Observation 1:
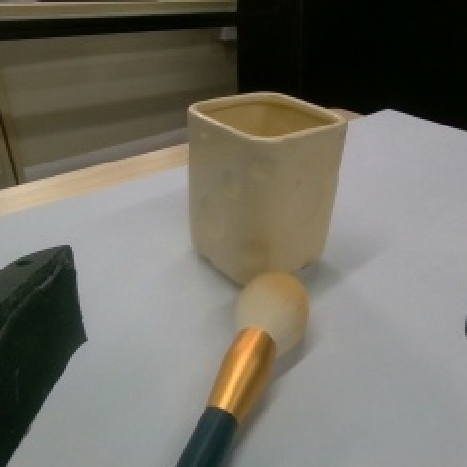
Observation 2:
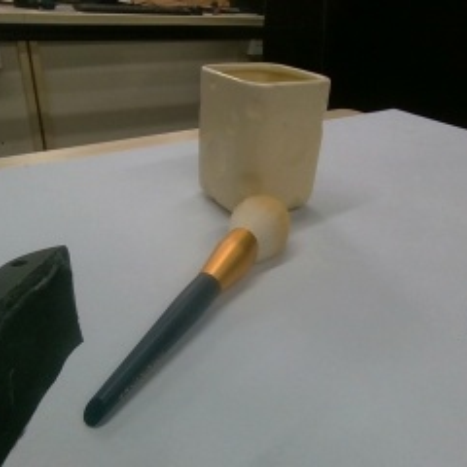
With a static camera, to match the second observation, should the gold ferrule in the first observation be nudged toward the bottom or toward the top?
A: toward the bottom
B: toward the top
B: toward the top
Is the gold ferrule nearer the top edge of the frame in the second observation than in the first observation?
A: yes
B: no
A: yes
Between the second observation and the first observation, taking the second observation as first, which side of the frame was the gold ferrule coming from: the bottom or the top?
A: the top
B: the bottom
A: the top
